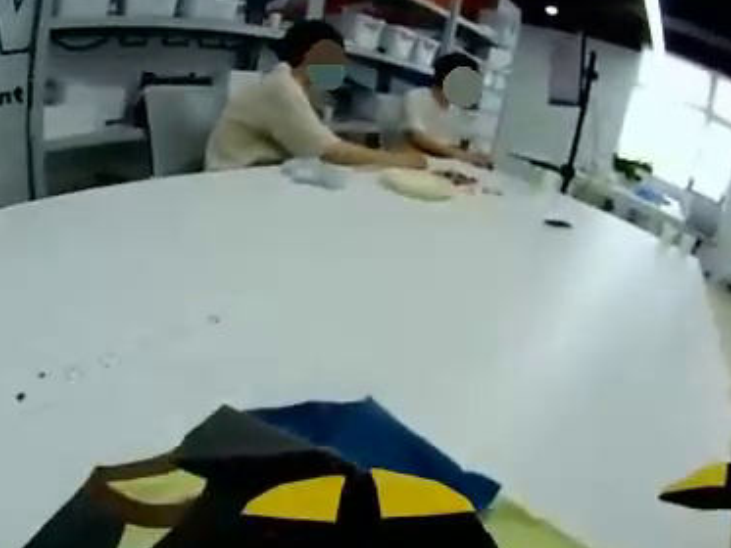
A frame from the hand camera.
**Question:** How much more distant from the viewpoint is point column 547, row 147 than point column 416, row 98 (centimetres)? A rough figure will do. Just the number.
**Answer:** 278

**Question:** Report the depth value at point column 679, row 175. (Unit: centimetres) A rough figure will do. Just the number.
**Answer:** 417

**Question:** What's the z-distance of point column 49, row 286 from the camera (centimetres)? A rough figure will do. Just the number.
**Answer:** 42

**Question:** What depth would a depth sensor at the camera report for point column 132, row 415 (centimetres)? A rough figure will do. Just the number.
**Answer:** 29

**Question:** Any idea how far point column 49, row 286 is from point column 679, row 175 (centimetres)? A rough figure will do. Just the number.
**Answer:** 599

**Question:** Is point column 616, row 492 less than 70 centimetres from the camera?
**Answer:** yes

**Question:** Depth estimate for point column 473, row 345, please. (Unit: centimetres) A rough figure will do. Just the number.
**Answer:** 48

